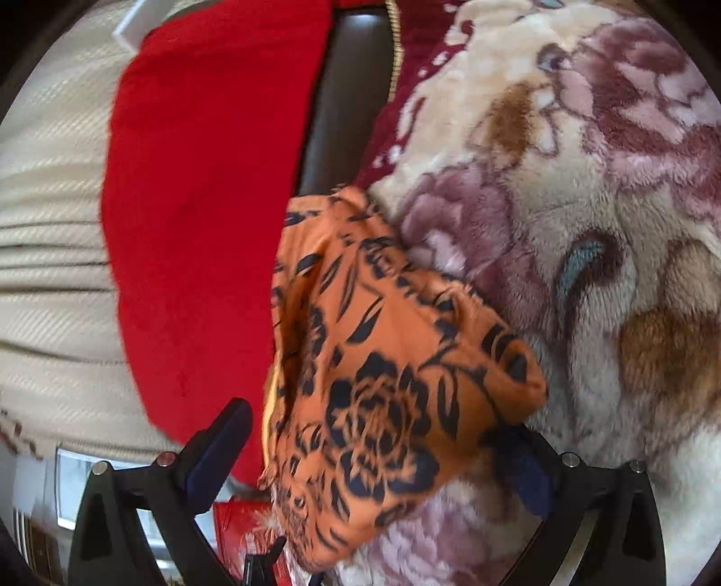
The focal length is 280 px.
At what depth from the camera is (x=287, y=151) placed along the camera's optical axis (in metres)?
0.30

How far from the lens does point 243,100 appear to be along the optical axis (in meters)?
0.26

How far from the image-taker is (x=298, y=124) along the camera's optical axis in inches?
10.97

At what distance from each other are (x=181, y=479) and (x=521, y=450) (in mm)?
109

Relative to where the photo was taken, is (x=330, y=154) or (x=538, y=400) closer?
(x=538, y=400)

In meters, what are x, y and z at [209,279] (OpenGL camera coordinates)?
(-0.262, 0.059, -0.414)

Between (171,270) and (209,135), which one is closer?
(209,135)

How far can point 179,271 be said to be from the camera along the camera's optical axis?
1.362 ft

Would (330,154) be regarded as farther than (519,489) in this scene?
Yes

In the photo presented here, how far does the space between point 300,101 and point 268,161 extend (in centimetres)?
9.0

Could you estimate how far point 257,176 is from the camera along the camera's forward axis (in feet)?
1.04

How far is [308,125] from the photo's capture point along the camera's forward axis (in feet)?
0.93

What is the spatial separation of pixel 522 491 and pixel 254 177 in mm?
401

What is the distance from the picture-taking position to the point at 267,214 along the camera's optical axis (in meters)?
0.34

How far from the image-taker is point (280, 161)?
304 millimetres

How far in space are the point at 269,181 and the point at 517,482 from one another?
38.3 centimetres

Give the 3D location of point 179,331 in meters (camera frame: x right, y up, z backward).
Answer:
(-0.397, -0.036, -0.498)

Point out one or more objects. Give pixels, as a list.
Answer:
- blanket [585, 224]
- cream ribbed cover [49, 224]
- red cushion [203, 203]
